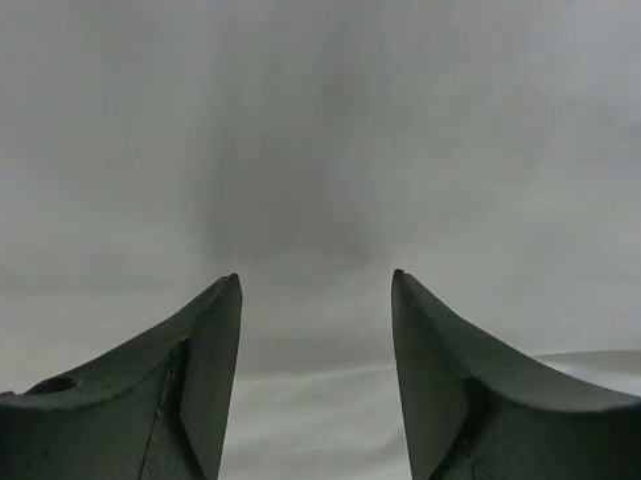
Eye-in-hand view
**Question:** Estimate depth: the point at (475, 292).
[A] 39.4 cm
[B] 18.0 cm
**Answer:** [B] 18.0 cm

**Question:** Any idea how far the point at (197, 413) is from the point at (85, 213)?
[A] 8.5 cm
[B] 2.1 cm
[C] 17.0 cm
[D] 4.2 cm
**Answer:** [A] 8.5 cm

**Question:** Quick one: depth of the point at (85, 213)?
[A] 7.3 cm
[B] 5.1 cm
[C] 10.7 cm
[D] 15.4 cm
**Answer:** [D] 15.4 cm

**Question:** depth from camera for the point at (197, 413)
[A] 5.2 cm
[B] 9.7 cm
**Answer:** [B] 9.7 cm

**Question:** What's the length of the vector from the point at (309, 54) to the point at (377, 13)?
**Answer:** 2.2 cm

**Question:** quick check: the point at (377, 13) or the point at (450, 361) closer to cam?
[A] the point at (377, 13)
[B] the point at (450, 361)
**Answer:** [B] the point at (450, 361)

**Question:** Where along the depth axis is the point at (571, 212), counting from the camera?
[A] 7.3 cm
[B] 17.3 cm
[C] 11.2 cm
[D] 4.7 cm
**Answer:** [B] 17.3 cm

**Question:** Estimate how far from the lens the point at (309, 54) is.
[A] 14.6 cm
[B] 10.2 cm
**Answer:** [A] 14.6 cm

